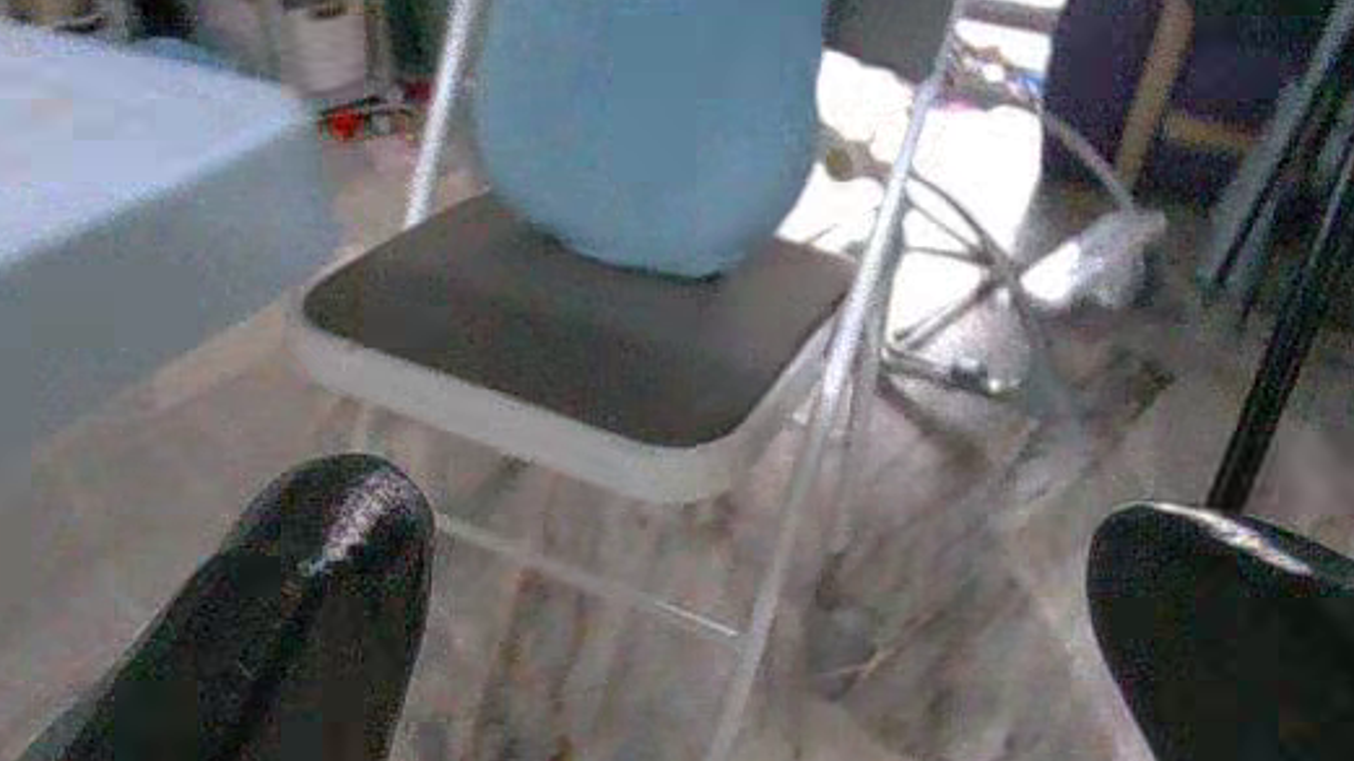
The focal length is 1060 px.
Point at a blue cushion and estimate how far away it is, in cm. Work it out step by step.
Location: (601, 97)
Opposite edges: (490, 23), (817, 68)
Apparent size = sqrt((817 - 490)**2 + (68 - 23)**2) = 330 px
Physical size ~ 24.4 cm
Distance from the camera = focal length * physical size / apparent size = 1060 * 24.4 / 330 = 78.4 cm
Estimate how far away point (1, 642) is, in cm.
94.4
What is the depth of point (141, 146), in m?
0.251
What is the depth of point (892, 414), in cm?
132.9
